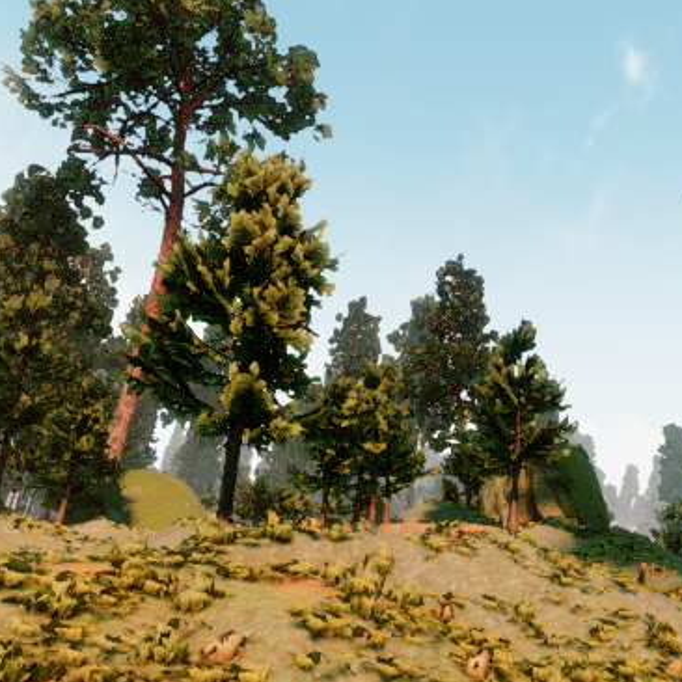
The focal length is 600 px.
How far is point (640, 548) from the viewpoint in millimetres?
20336

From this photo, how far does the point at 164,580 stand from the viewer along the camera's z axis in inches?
324

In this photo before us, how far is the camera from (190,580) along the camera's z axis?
8609mm

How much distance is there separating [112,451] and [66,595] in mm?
38381

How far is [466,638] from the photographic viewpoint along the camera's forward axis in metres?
7.98

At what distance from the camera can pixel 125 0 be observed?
147 ft

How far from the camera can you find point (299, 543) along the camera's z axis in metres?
10.6

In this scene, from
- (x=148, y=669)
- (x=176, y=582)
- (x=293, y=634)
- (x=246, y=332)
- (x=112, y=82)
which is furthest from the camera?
(x=112, y=82)

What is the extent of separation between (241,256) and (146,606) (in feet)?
29.7

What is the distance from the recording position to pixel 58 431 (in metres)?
35.2

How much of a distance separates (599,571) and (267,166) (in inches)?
510

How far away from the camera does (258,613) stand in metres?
7.39

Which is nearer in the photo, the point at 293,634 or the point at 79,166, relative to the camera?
the point at 293,634

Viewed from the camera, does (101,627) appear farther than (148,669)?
Yes

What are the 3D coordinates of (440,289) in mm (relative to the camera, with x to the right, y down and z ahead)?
(9829, -4667, 57528)

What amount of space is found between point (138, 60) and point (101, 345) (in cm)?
3992

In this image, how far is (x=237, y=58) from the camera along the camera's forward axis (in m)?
50.3

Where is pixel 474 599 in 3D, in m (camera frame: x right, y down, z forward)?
(2.37, 4.58, 9.87)

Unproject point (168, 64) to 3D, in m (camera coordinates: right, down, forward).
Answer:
(-13.73, -22.35, 54.56)

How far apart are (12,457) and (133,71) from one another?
31064mm

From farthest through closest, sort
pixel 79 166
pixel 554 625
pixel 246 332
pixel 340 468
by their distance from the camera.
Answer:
1. pixel 79 166
2. pixel 340 468
3. pixel 246 332
4. pixel 554 625

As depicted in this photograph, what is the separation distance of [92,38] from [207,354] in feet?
132
